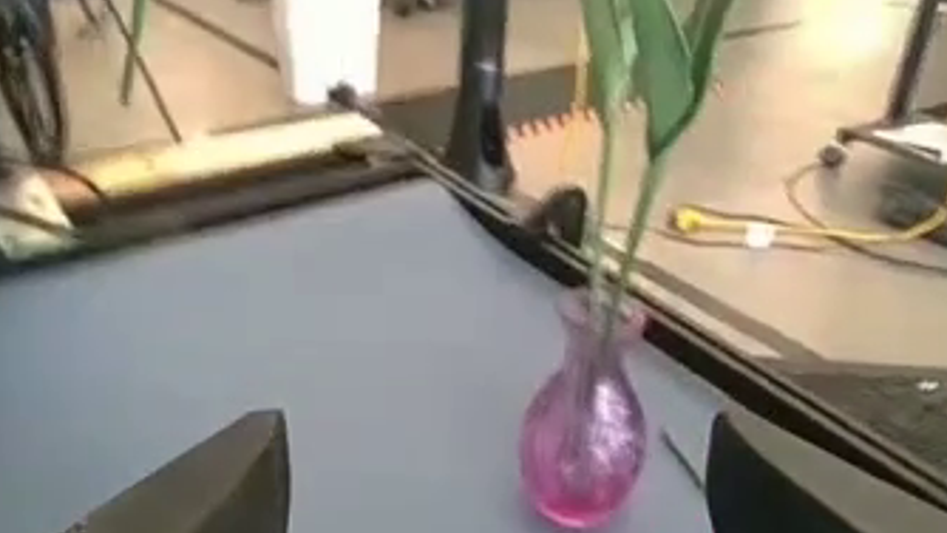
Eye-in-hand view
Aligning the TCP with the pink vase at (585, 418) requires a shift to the right.
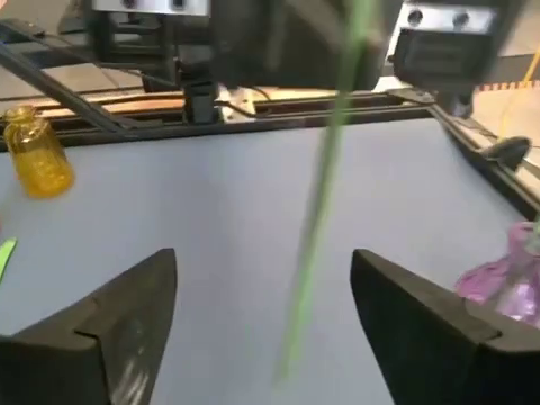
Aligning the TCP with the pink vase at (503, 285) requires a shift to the right.
